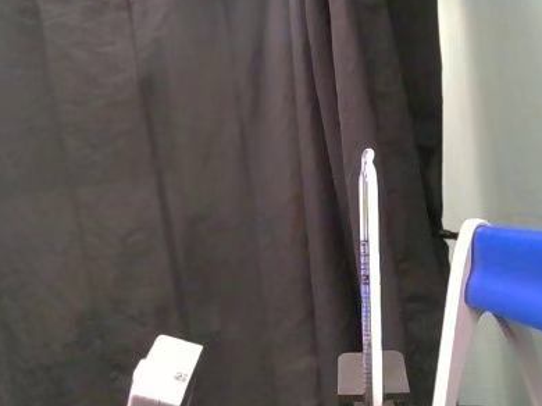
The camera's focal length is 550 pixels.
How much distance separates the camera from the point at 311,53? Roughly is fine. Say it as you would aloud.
ninety-seven centimetres

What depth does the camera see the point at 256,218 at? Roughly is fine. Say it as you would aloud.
one hundred sixteen centimetres

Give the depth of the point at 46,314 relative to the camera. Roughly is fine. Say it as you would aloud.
one hundred twenty-two centimetres

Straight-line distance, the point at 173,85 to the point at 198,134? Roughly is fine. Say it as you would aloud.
twelve centimetres

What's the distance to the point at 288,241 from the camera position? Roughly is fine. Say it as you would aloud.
one hundred eleven centimetres

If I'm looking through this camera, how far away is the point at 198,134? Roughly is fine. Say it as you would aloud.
one hundred seventeen centimetres

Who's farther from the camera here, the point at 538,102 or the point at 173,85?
the point at 173,85

